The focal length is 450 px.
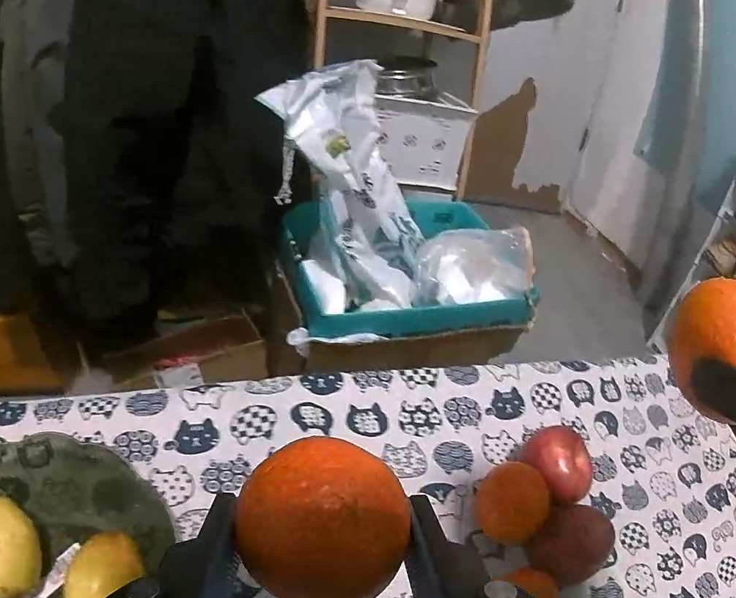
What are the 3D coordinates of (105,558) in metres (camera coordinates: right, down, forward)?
(-0.163, 0.156, 0.210)

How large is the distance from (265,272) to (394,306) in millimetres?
268

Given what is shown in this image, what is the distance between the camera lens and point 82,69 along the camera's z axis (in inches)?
14.77

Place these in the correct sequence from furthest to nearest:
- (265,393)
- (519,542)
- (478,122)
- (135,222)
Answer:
(478,122) → (135,222) → (265,393) → (519,542)

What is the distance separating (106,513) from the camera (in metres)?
0.28

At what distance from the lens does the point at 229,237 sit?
2.045 feet

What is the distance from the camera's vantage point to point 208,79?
49.0cm

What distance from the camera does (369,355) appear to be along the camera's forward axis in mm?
588

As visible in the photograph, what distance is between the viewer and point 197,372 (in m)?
0.69

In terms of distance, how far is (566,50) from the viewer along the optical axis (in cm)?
147.6

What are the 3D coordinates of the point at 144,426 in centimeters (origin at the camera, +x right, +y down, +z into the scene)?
(-19.2, 10.5, 34.1)

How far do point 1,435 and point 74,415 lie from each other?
80 millimetres

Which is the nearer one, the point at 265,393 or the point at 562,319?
the point at 265,393

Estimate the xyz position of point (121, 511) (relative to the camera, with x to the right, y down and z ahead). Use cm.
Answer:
(-19.0, 15.8, 28.0)

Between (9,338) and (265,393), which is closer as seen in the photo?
(265,393)

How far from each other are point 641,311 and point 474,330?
46.78 inches

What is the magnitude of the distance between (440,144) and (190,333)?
57.2 cm

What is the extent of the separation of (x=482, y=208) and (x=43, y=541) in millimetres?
1826

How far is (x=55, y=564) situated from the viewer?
23.7cm

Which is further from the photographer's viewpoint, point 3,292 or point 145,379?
point 145,379

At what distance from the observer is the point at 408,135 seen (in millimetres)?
759

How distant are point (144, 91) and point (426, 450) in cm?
47.3

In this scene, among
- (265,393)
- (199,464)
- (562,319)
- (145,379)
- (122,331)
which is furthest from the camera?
(562,319)
